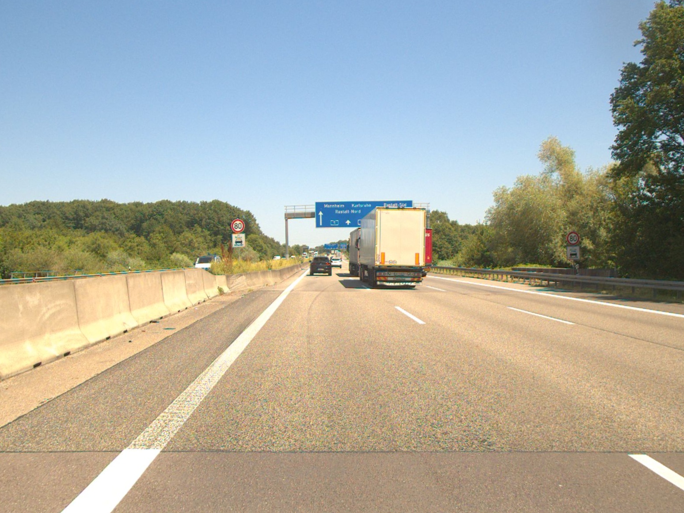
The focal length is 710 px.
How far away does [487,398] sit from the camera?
8.04 m

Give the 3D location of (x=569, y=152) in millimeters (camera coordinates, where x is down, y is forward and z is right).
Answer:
(-9749, 70577, 22426)

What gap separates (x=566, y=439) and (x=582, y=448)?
33 centimetres

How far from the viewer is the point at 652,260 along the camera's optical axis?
40.0 metres

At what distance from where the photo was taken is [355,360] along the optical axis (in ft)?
36.1

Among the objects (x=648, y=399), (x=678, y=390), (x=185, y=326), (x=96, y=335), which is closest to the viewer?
(x=648, y=399)

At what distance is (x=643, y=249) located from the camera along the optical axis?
38681 millimetres

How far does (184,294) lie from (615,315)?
507 inches

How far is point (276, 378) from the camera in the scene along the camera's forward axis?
30.4 ft

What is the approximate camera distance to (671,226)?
37222mm

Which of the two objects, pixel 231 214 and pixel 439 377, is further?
pixel 231 214

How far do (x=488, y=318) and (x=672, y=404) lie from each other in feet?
36.8

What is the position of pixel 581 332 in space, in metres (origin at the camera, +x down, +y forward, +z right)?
(1.56, 15.29, 5.12)

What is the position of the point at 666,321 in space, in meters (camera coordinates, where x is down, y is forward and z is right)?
(1.55, 17.77, 8.04)

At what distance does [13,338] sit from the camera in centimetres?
981

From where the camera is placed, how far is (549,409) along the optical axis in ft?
24.3

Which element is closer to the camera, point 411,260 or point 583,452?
point 583,452

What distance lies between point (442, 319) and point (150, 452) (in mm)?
13459

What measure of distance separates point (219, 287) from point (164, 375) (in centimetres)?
2120

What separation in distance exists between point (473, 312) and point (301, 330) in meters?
7.16

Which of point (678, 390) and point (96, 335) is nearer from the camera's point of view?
point (678, 390)

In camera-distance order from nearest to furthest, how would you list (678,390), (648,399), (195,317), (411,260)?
(648,399) → (678,390) → (195,317) → (411,260)

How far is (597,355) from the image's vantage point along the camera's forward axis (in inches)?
461
